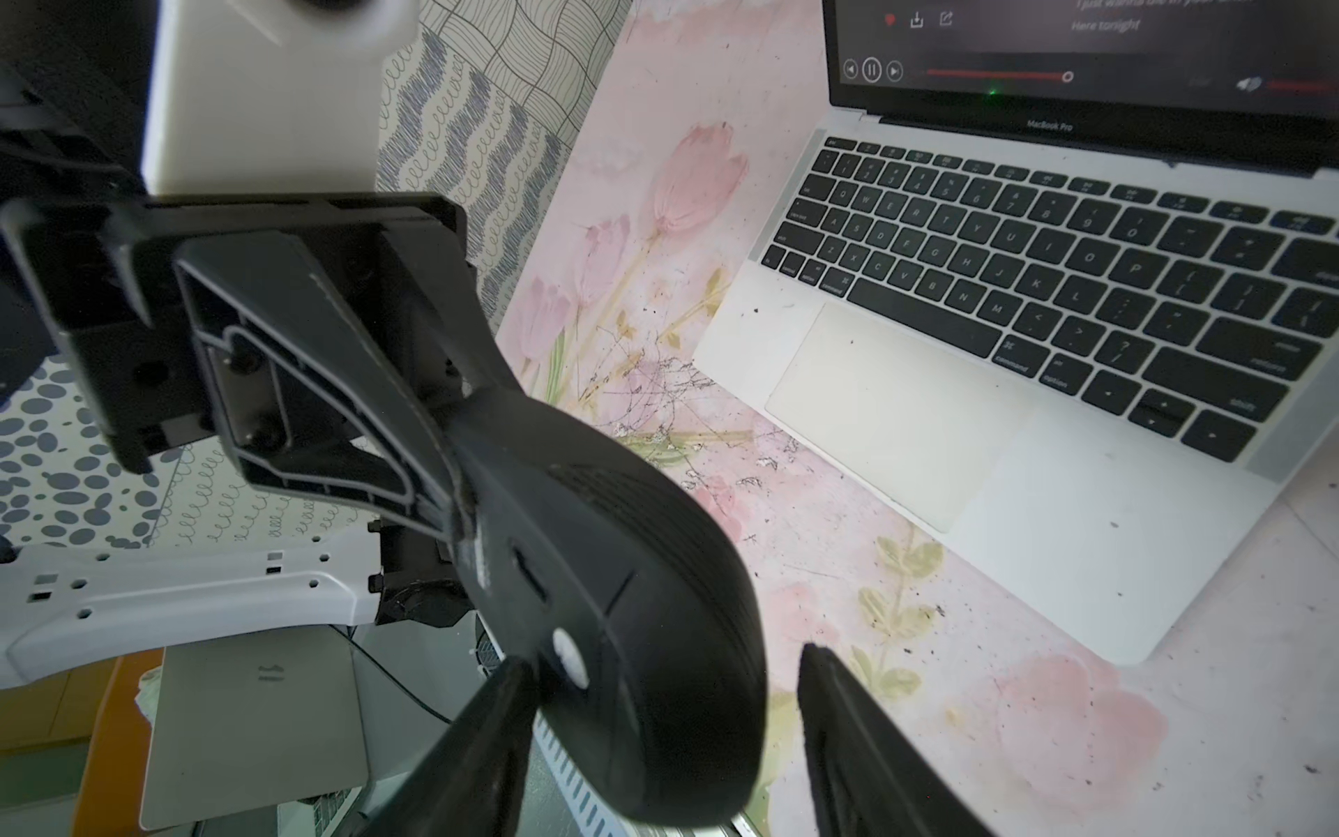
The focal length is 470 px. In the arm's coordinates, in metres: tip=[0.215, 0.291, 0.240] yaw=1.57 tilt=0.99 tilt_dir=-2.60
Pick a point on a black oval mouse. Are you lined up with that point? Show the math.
Black oval mouse: pixel (616, 602)
Spot straight below the gripper: (666, 676)
Error right in the picture ≈ 0.016 m (measured parallel to the ground, though from here the point appears left of the landing spot)
Error up in the picture ≈ 0.014 m
Picture right, in the arm's axes = (cos(yaw), sin(yaw)) = (cos(1.57), sin(1.57)) = (0.001, 1.000)
Picture up, in the arm's axes = (-sin(yaw), cos(yaw)) = (-1.000, 0.001)
Move = error right × picture right + error up × picture up = 0.016 × (0.001, 1.000) + 0.014 × (-1.000, 0.001) = (-0.014, 0.016) m
Goal = tip + move = (0.215, 0.291) + (-0.014, 0.016) = (0.201, 0.307) m
Length of the move = √((-0.014)² + 0.016²) = 0.021 m
Lined up (within 0.02 m)? 0.021 ≥ 0.02, so no
